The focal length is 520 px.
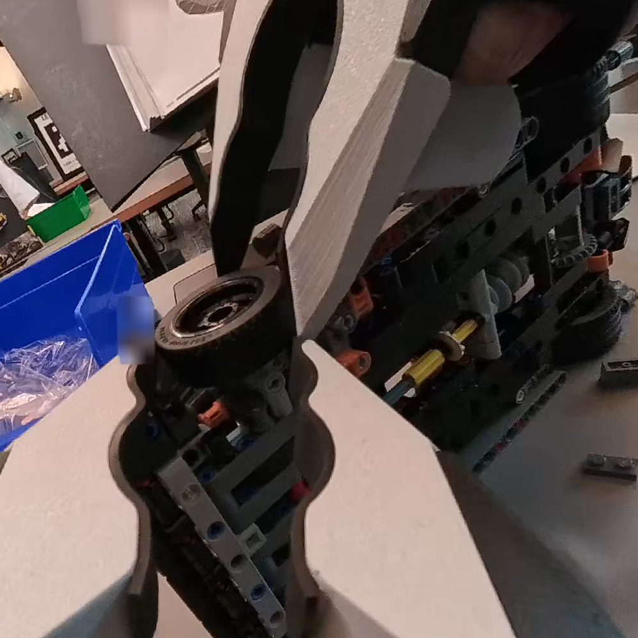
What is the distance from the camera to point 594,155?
250mm

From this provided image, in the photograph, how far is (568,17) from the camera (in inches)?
5.31

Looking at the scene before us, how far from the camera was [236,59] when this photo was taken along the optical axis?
16.0 cm

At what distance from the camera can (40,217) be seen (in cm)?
181.0

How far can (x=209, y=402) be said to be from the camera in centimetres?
14.6

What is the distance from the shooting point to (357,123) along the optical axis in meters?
0.117
